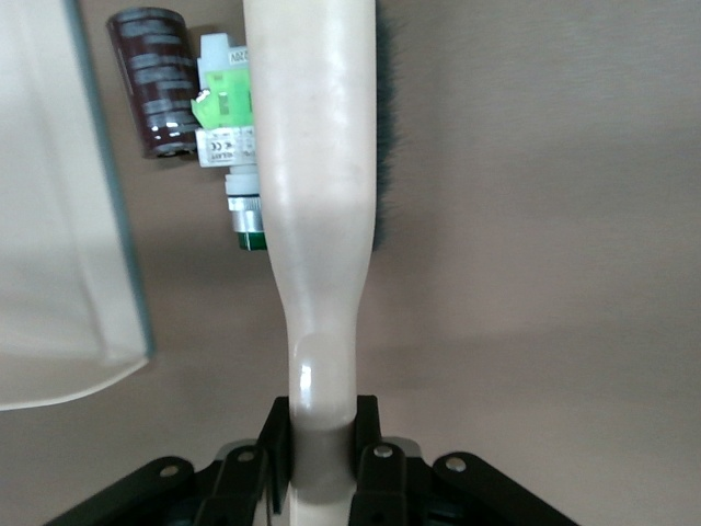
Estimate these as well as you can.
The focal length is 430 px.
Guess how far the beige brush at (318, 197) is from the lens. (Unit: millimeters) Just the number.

137

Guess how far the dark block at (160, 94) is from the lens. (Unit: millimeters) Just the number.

161

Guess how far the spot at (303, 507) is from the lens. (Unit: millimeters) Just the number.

142

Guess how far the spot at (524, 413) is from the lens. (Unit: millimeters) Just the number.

196

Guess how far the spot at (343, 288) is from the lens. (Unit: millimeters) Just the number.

145

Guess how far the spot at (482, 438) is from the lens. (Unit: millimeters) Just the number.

203

